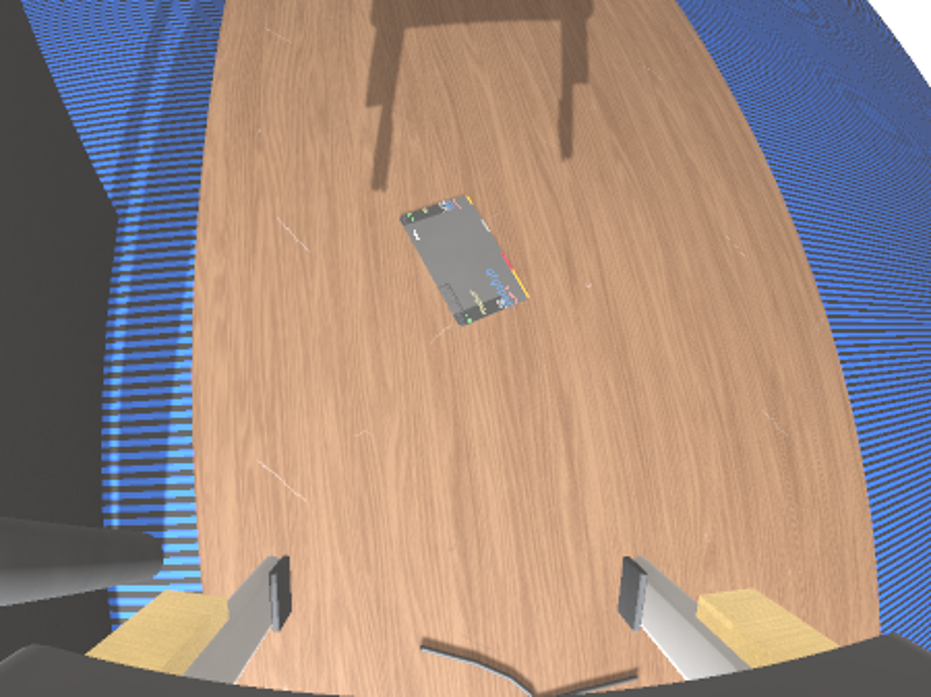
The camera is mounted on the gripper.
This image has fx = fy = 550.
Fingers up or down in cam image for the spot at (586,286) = up
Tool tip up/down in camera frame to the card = up
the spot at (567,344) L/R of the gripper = right
